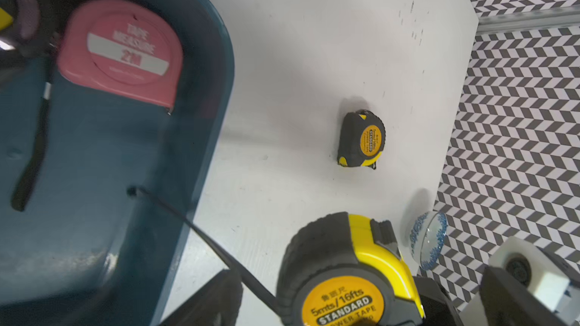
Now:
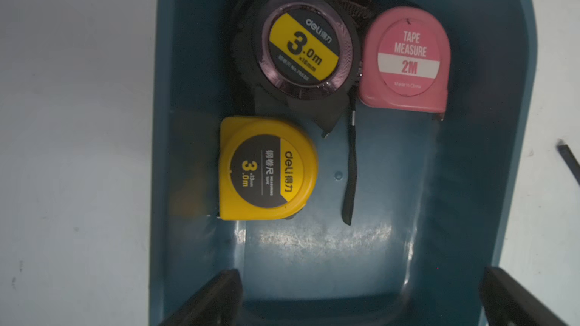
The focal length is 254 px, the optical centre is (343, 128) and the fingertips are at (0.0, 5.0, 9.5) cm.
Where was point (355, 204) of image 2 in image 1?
[38, 187]
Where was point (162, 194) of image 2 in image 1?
out of view
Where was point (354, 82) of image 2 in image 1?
[46, 52]
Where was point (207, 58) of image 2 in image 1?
out of view
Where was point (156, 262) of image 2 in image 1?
out of view
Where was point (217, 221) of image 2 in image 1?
out of view
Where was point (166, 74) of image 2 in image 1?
out of view
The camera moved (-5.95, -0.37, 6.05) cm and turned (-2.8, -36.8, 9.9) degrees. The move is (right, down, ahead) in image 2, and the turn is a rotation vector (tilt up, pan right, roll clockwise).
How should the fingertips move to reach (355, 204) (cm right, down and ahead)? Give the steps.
In image 1: (38, 187)
Lens distortion: small
With the camera's turn undone = (38, 187) rotated by (2.8, 36.8, -9.9) degrees = (291, 179)
Shift in x = 291 - 355 = -64 px
Pixels from centre = 291 - 343 = -52 px
Depth = (focal length · move right - pixels from centre · move ahead) / shift = (254 · (-5.95) - (-52) · 6.05) / (-64) = (-1511.3 - (-314.6)) / (-64) = -1196.7 / (-64) = 18.7 cm
Right of the camera ≈ 0.9 cm
Down from the camera ≈ 5.3 cm
Offset = (right, down, depth) - fingertips = (0.9, 5.3, 18.7) - (0.0, 5.0, 9.5) = (0.9, 0.3, 9.2) cm
Between the fingers? no
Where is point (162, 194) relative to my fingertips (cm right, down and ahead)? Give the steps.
In image 1: out of view, so can't triangulate
Depth ≈ 9.8 cm
Right of the camera ≈ -7.1 cm
Down from the camera ≈ 2.4 cm
Offset = (right, down, depth) - fingertips = (-7.1, 2.4, 9.8) - (0.0, 5.0, 9.5) = (-7.1, -2.6, 0.3) cm
Between the fingers? no
